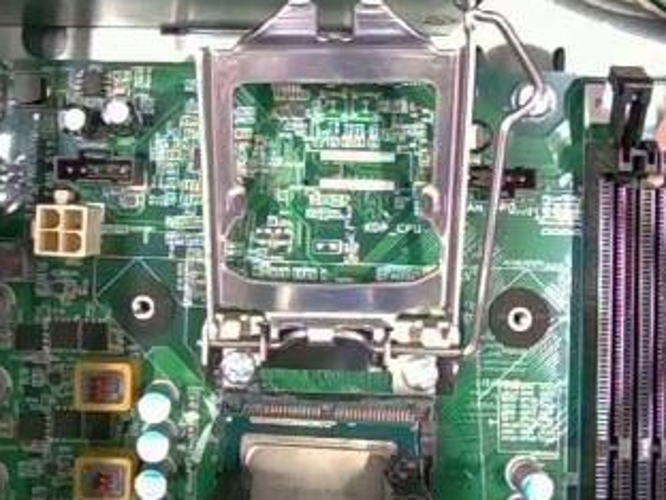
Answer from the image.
| the point at x=272, y=69 distance to camera | 14.7 cm |
| camera range to the point at x=1, y=60 | 16.7 cm |
| the point at x=291, y=212 depth from viewpoint | 17.2 cm |
| distance from camera to the point at x=24, y=477 | 17.2 cm |
